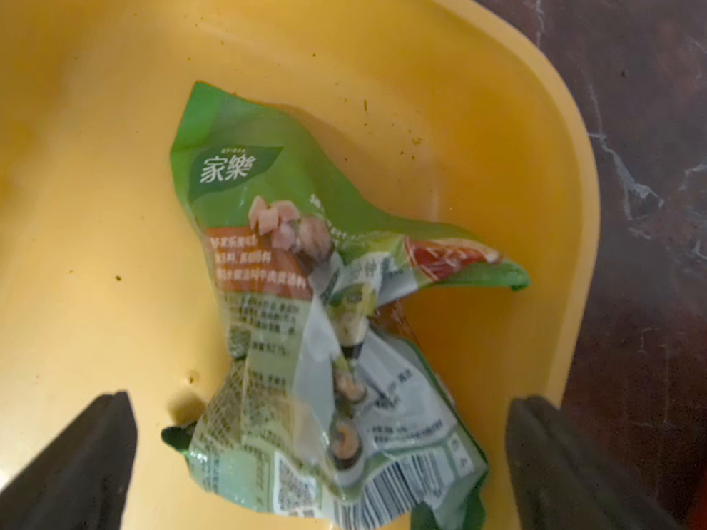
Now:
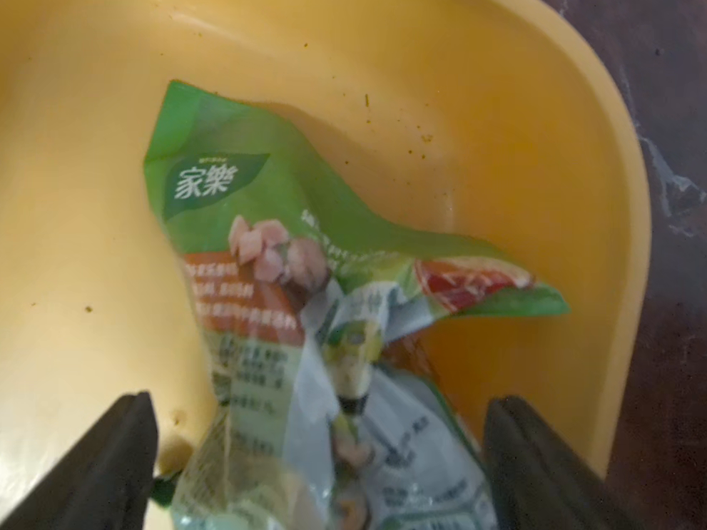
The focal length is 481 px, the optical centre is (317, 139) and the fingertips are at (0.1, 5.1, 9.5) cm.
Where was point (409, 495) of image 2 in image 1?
[394, 431]
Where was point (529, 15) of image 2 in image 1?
[505, 41]
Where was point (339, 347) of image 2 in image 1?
[339, 307]
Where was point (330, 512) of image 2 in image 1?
[330, 436]
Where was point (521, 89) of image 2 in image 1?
[497, 101]
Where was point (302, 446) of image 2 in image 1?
[309, 380]
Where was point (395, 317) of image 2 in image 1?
[387, 282]
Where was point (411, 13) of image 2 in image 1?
[406, 35]
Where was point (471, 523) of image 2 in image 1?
[445, 455]
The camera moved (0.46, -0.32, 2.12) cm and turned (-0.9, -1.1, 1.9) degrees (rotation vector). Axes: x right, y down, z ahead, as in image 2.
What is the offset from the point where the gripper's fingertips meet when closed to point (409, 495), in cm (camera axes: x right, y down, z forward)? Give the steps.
Same point in image 1: (394, 431)
Lens distortion: small
Without the rotation = (394, 431) rotated by (0.9, 1.1, -1.9) degrees = (412, 419)
Parallax in y = 419 − 495 = -76 px
Pixels from centre = 419 − 139 = 280 px
Depth = (focal length × move down − pixels from centre × move ahead) / parallax = (481 × (-0.32) − 280 × 2.12) / (-76) = (-153.92 − 593.6) / (-76) = -747.52 / (-76) = 9.8 cm
Right of the camera ≈ 1.9 cm
Down from the camera ≈ 6.8 cm
From the fingertips = (right, down, depth) − fingertips = (1.9, 6.8, 9.8) − (0.1, 5.1, 9.5) = (1.8, 1.7, 0.3) cm
If I closed now, would that point be between the fingertips? maybe
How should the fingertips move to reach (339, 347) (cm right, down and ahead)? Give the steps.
Same point in image 1: (339, 307)
Lens distortion: small
Without the rotation = (339, 307) rotated by (0.9, 1.1, -1.9) degrees = (354, 298)
Parallax in y = 298 − 347 = -49 px
Pixels from centre = 298 − 139 = 159 px
Depth = (focal length × move down − pixels from centre × move ahead) / parallax = (481 × (-0.32) − 159 × 2.12) / (-49) = (-153.92 − 337.08) / (-49) = -491 / (-49) = 10.0 cm
Right of the camera ≈ 0.5 cm
Down from the camera ≈ 4.0 cm
From the fingertips = (right, down, depth) − fingertips = (0.5, 4.0, 10.0) − (0.1, 5.1, 9.5) = (0.4, -1.1, 0.5) cm
If I closed now, would that point be between the fingertips? maybe
